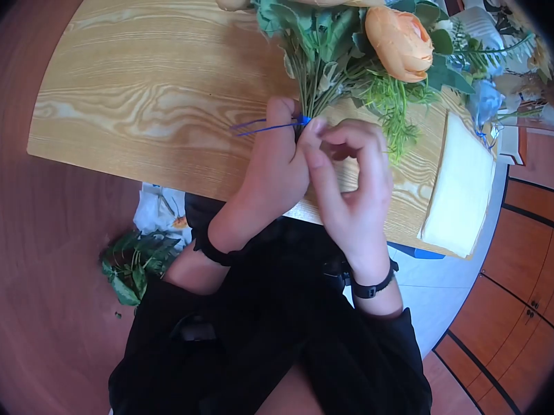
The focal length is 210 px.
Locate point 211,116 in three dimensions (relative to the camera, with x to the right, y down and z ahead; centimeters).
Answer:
(-8.8, -12.6, 26.4)

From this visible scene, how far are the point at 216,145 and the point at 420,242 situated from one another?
417mm

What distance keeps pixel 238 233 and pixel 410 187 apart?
0.30 metres

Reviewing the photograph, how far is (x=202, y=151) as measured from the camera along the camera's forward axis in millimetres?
273

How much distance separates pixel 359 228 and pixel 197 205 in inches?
15.39

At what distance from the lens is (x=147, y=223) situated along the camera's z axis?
87.3cm

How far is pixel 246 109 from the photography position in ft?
0.88

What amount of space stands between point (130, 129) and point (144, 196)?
0.78 meters

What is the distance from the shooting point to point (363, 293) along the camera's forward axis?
0.26m

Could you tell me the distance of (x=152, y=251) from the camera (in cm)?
84.0

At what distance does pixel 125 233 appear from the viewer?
0.85m

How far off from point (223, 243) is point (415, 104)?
15.49 inches

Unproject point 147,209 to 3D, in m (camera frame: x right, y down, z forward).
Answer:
(-0.609, 0.005, 0.872)

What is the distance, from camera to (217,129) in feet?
0.88

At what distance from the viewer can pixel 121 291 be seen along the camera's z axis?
2.244 ft

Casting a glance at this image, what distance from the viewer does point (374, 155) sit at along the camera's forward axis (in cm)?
15.8

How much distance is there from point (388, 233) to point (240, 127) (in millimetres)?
297

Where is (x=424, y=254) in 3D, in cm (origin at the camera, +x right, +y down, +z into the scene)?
(62.2, 19.3, 72.3)
